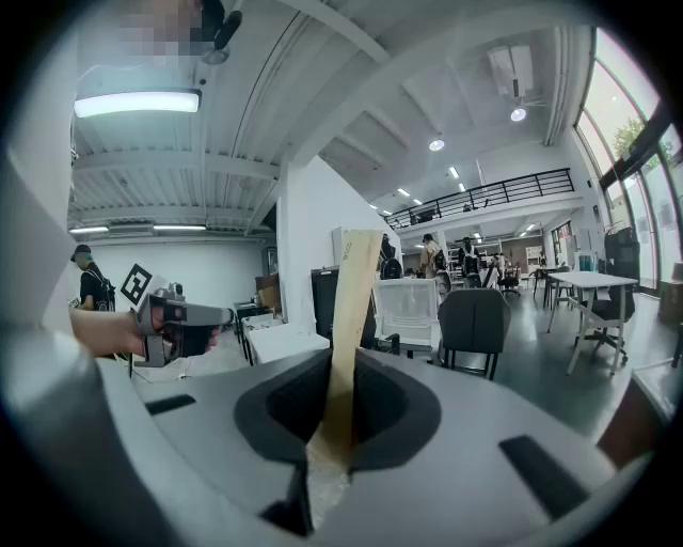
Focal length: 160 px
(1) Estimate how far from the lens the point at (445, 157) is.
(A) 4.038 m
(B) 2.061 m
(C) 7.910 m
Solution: A
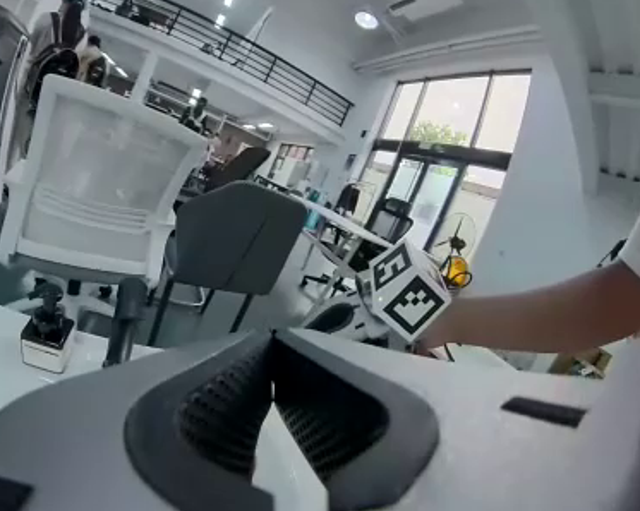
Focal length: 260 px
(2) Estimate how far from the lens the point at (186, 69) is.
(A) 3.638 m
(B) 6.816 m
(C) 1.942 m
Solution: A
